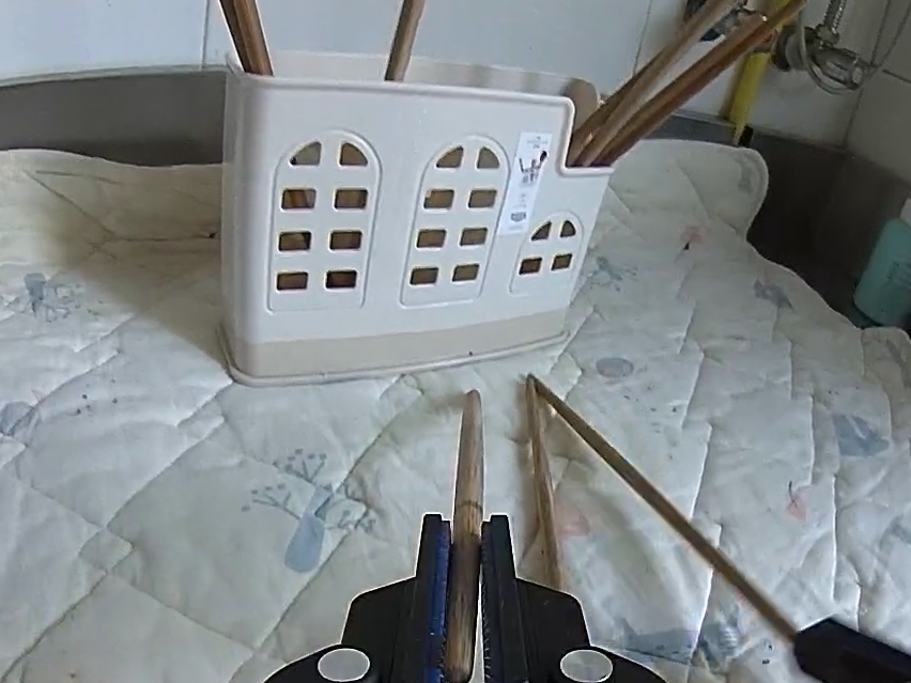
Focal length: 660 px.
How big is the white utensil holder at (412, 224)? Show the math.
Real size: about 15.7 cm
Edges: (411, 369), (420, 59)
Size in the image = sqrt((420 - 411)^2 + (369 - 59)^2) = 310 px
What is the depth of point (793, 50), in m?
0.509
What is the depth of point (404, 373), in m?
0.324
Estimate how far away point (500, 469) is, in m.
0.280
